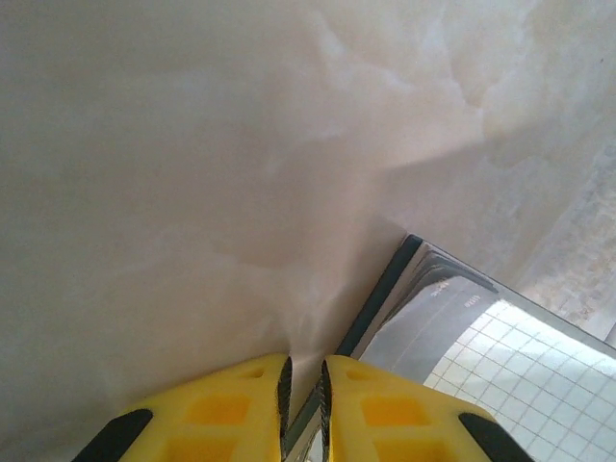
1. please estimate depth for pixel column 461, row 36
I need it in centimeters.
7.7 cm
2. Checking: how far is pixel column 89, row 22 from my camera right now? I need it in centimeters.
4.2 cm
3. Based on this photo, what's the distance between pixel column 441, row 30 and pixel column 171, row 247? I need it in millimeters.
65 mm
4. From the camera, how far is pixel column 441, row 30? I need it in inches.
2.9 in
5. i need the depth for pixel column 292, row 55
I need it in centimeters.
5.8 cm
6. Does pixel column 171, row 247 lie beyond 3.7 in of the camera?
No
